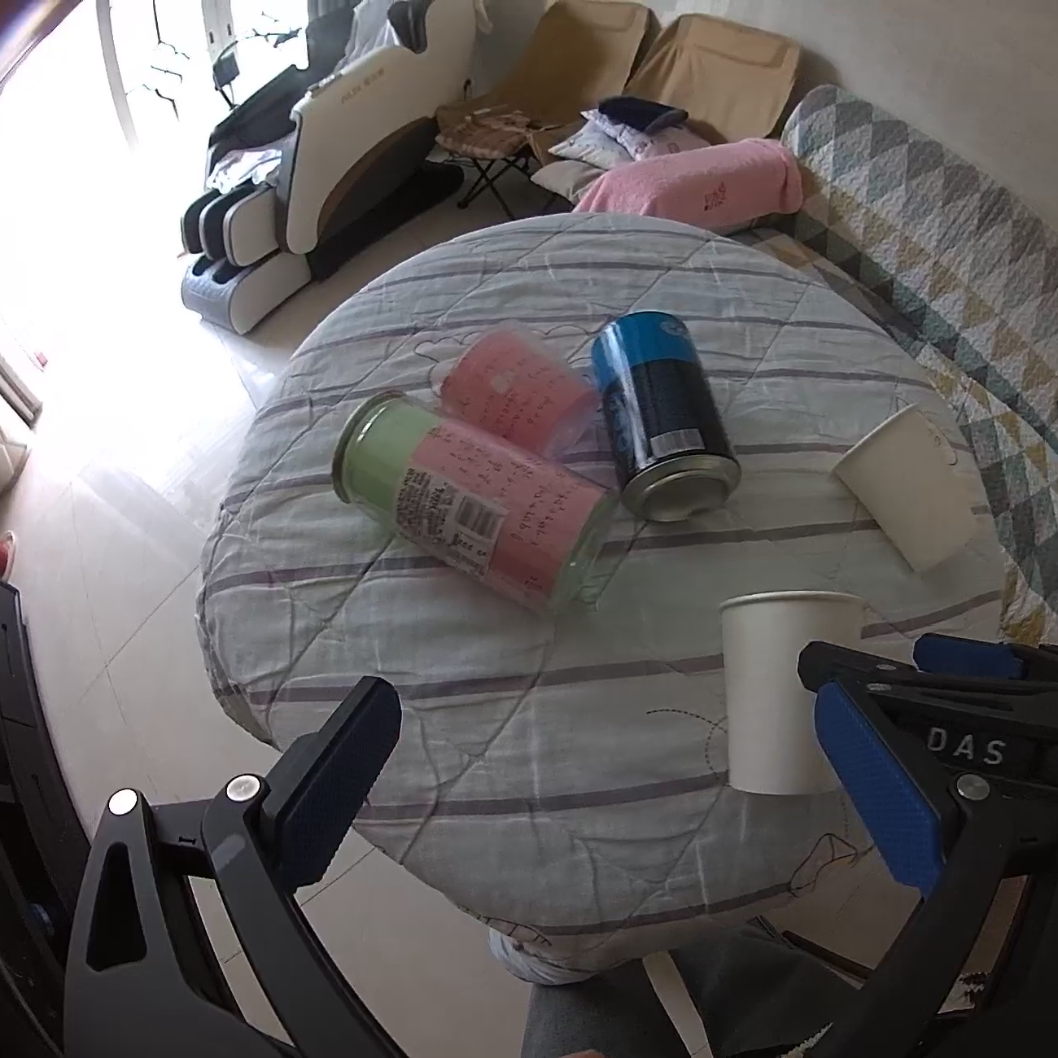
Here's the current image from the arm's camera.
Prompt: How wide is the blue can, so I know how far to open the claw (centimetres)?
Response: 5.8cm

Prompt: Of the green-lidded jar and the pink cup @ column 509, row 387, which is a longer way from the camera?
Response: The pink cup

